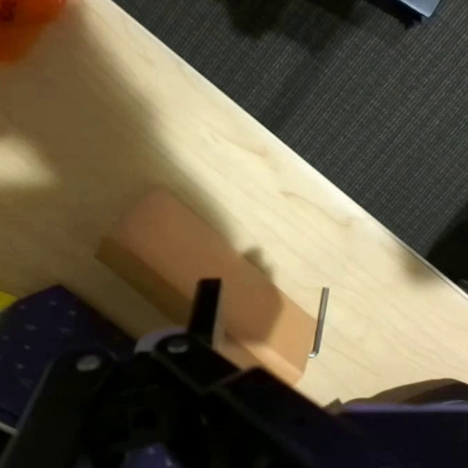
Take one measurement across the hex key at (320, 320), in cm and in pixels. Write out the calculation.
Physical size ≈ 5.8 cm
Endpoints: (313, 358), (327, 287)
Apparent size = √((327 - 313)² + (358 - 287)²) = 72 px
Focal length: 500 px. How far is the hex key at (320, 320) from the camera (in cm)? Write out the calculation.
Distance from the camera = focal length · physical size / apparent size = 500 · 5.8 / 72 = 40.3 cm
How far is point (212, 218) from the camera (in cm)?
37.7
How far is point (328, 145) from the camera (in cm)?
112.4
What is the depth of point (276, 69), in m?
1.09
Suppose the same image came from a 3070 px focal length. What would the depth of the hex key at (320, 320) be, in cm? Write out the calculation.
Distance from the camera = focal length · physical size / apparent size = 3070 · 5.8 / 72 = 247.3 cm
